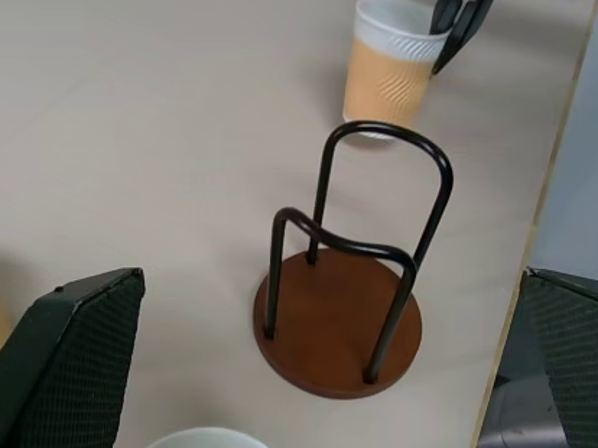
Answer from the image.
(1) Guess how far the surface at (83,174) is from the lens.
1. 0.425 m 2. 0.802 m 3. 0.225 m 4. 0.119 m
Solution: 1. 0.425 m
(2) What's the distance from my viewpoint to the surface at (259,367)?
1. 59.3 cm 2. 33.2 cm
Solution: 2. 33.2 cm
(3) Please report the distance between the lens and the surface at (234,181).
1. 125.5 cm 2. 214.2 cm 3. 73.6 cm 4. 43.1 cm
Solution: 4. 43.1 cm
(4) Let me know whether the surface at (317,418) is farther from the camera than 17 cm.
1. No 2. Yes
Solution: 2. Yes
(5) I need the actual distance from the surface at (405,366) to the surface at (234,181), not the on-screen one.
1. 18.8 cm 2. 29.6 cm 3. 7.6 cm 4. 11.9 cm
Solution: 1. 18.8 cm
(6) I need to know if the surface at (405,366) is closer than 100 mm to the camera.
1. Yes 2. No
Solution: 2. No
